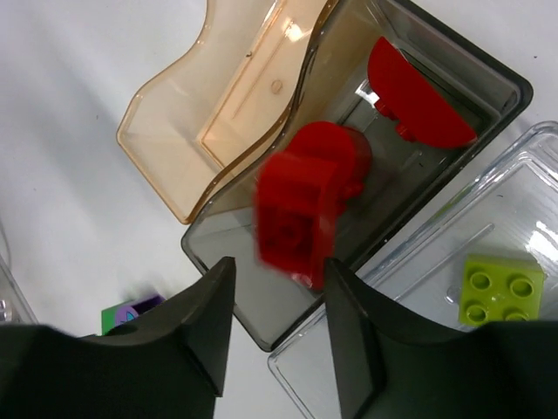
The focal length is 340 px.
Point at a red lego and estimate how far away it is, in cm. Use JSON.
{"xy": [429, 121], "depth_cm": 15.3}
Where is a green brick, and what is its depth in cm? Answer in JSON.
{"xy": [502, 288], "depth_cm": 15.7}
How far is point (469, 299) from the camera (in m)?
0.17
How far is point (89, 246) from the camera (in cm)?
35.7
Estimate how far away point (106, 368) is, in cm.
4.7
